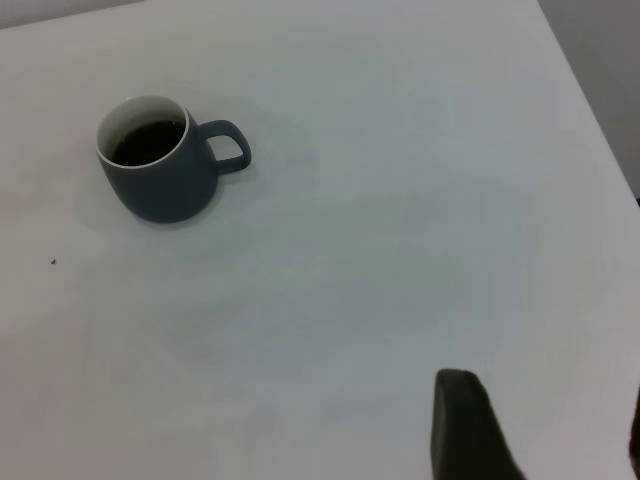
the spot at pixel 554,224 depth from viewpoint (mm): 517
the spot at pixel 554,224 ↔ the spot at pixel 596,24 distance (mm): 322
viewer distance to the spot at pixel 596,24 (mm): 701
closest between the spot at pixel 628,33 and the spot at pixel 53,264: spot at pixel 53,264
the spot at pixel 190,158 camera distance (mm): 523
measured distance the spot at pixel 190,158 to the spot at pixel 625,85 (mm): 569
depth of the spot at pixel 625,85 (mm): 771
